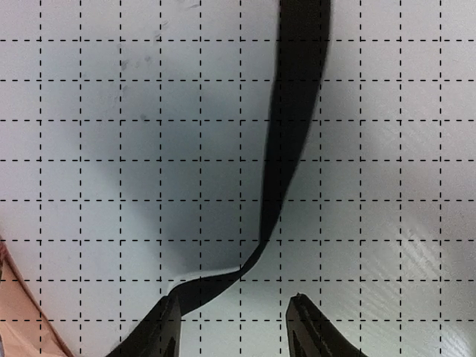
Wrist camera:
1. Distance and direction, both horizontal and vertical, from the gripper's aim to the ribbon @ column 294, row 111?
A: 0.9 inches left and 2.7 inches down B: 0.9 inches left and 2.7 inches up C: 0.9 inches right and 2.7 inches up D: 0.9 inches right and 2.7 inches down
C
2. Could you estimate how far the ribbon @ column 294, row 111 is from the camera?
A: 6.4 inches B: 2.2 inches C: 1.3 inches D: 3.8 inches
D
